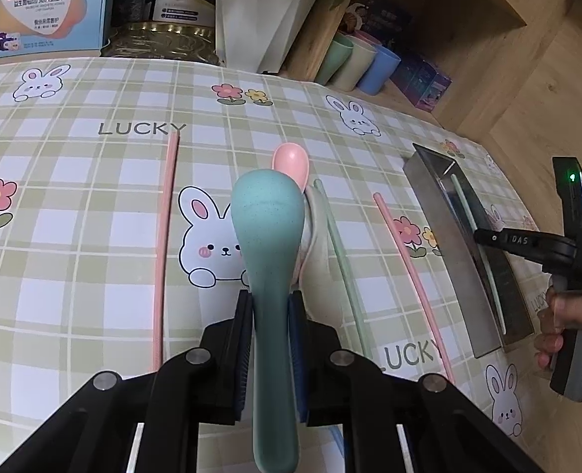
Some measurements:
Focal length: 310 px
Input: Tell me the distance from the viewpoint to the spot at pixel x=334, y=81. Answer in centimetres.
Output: 55.3 cm
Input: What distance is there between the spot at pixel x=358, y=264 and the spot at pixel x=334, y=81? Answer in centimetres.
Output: 43.6 cm
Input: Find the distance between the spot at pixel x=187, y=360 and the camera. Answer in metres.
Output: 0.077 m
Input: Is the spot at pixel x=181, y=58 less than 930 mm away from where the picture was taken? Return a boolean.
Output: True
